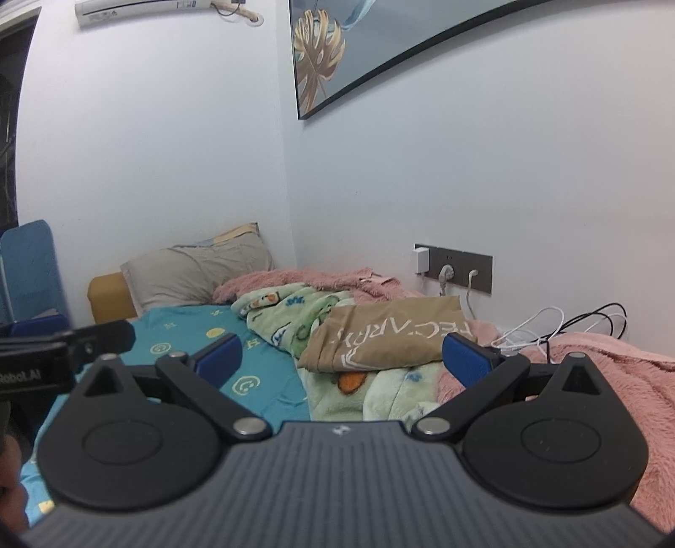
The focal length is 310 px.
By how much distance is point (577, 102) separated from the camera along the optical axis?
36.6 centimetres

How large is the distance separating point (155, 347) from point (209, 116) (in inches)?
44.26

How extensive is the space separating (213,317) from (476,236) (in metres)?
0.948

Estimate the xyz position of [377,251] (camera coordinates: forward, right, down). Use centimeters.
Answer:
(100.7, 10.9, -2.9)

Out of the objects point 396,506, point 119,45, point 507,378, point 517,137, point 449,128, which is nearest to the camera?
point 396,506

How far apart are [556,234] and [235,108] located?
1519 millimetres

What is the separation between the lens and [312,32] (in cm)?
103.9

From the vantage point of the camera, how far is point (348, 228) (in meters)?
1.139

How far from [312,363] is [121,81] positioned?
5.287ft

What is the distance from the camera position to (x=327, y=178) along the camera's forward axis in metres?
1.204

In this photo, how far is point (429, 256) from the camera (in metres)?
0.794

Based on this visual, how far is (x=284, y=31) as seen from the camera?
51.41 inches

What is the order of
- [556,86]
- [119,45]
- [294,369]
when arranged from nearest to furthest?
[556,86] < [294,369] < [119,45]

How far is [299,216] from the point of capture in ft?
4.953

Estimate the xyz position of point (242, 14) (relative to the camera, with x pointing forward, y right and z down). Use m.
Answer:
(1.300, -0.571, -1.394)

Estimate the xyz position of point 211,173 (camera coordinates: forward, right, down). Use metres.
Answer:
(1.411, -0.648, -0.429)

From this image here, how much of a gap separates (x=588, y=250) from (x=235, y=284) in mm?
1153

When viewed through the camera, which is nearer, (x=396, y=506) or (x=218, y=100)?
(x=396, y=506)

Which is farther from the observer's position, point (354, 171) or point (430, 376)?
point (354, 171)

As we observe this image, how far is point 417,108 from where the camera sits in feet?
2.339

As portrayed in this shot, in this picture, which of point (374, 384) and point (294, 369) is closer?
point (374, 384)

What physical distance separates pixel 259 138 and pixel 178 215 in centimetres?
57.1

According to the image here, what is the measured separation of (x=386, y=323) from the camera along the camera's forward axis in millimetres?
475
